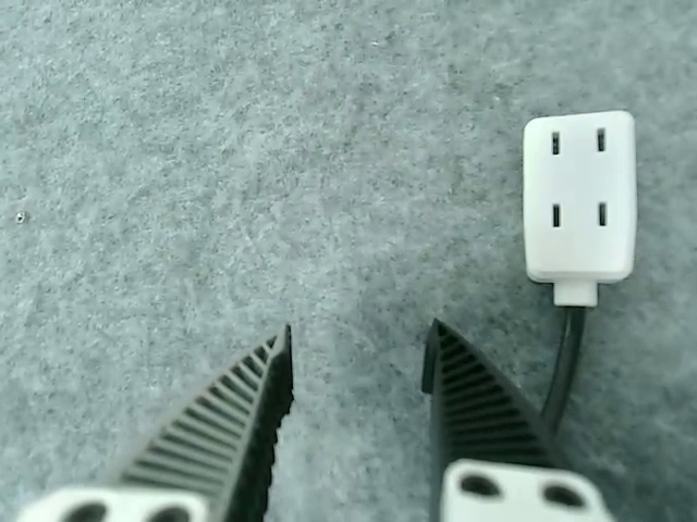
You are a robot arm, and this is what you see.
the white outlet socket at 577,196 z-depth (mm)	141
farther from lens, the surface at 453,195 or the surface at 590,336	surface at 453,195
the surface at 258,223 depth (mm)	191
the surface at 600,127 z distance from camera (mm)	141
